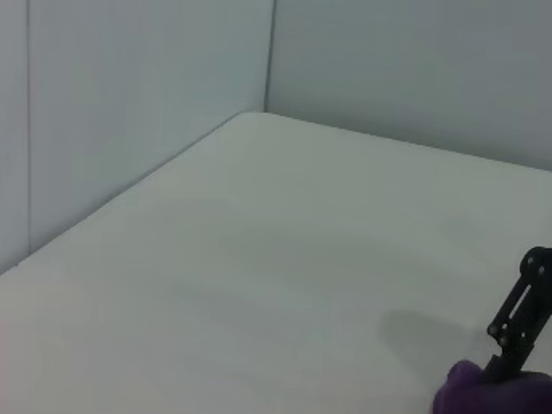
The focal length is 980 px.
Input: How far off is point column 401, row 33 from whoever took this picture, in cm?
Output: 94.0 centimetres
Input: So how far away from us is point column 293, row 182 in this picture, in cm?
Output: 83.2 centimetres
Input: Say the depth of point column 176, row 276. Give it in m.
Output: 0.662 metres
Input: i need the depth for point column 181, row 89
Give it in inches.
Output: 32.6 inches
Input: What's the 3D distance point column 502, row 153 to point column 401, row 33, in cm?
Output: 15.3 centimetres
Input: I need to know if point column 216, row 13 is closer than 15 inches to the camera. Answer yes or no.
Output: no
